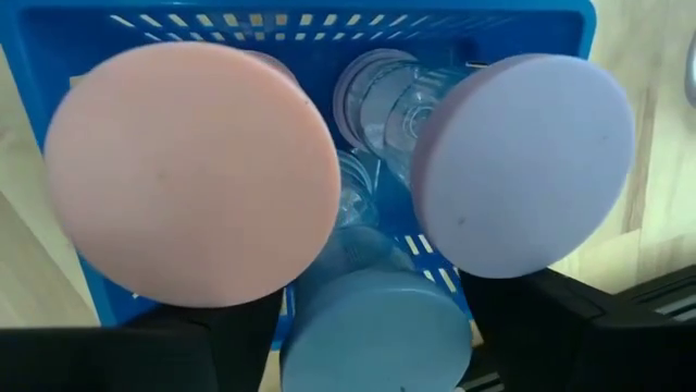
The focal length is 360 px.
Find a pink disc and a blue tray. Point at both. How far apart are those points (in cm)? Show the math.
Pink disc: at (191, 161), depth ≈ 5.3 cm
Blue tray: at (61, 34), depth ≈ 8.6 cm
Gap across the image ≈ 5.8 cm
Depth gap = 8.6 - 5.3 = 3.3 cm
Total distance = √(gap across the image² + depth gap²) = √(5.8² + 3.3²) = 6.7 cm
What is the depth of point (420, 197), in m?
0.064
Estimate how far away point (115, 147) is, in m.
0.051
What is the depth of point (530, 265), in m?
0.073
